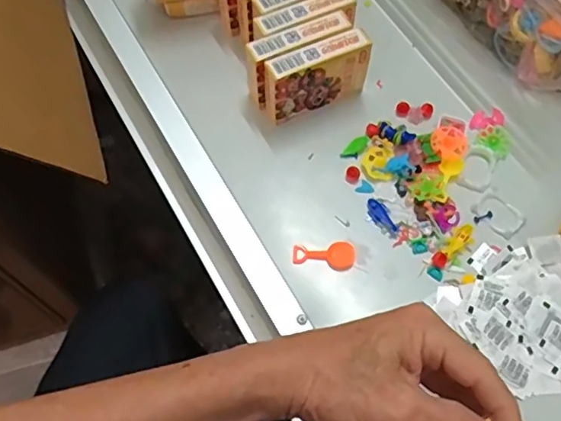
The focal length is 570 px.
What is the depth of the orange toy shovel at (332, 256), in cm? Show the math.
Endpoints: (292, 256), (356, 256)
True span ≈ 5.1 cm
Span in pixels = 356 - 292 = 64 px
Depth = focal length · true span / span in pixels = 570 · 5.1 / 64 = 45.4 cm
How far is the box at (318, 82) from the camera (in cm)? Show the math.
Endpoints: (264, 94), (371, 54)
True span ≈ 9.8 cm
Span in pixels = √((371 - 264)² + (94 - 54)²) = 114 px
Depth = focal length · true span / span in pixels = 570 · 9.8 / 114 = 49.0 cm
